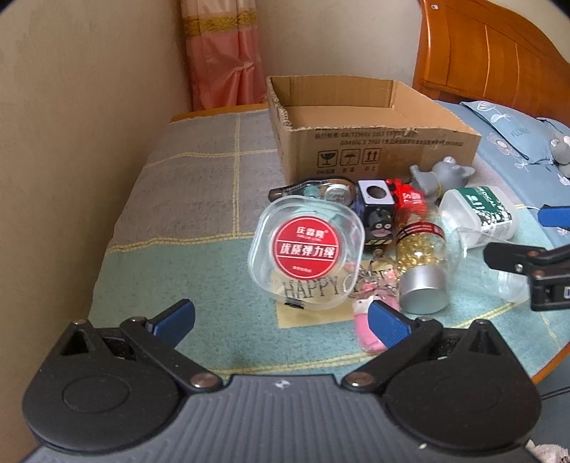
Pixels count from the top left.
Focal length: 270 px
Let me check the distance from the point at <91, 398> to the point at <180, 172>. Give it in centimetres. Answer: 30.1 centimetres
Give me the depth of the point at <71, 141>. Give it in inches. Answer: 8.9 inches
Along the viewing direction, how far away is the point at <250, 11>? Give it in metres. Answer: 0.554 metres
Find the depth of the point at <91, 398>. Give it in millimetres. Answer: 42 millimetres
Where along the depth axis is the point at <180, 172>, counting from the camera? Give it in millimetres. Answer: 306 millimetres
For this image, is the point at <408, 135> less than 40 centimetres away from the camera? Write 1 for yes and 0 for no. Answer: 1
